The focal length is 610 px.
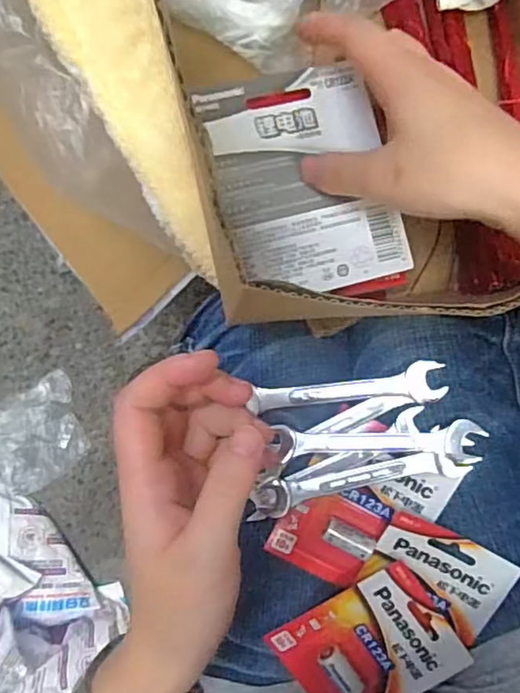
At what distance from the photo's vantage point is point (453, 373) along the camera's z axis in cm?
37.8

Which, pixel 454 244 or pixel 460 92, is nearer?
pixel 460 92

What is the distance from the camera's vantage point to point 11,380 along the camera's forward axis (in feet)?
2.81

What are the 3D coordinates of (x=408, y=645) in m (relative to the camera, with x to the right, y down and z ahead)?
(0.099, 0.198, 0.374)

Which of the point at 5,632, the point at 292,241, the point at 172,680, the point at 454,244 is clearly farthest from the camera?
the point at 5,632

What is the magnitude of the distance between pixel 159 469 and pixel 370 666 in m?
0.24

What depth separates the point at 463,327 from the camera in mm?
387

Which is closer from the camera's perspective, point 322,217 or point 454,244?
point 322,217

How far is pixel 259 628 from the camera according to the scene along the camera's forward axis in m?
0.39

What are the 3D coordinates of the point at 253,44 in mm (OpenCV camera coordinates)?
(-2, -159, 351)

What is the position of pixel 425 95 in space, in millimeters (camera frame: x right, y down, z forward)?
(70, -102, 262)

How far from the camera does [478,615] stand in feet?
1.23

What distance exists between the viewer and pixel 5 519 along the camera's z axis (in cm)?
81.2

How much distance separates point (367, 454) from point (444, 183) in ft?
0.63

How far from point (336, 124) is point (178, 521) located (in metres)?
0.21

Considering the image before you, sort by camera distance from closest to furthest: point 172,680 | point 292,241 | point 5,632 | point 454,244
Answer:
point 172,680, point 292,241, point 454,244, point 5,632

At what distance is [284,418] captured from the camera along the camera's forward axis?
0.40 metres

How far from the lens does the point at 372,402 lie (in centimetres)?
38.5

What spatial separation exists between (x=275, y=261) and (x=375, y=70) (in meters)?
0.10

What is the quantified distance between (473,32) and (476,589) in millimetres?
351

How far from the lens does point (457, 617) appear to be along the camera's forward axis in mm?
379

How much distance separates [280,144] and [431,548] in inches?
10.23

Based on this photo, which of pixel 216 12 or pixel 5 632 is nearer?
pixel 216 12
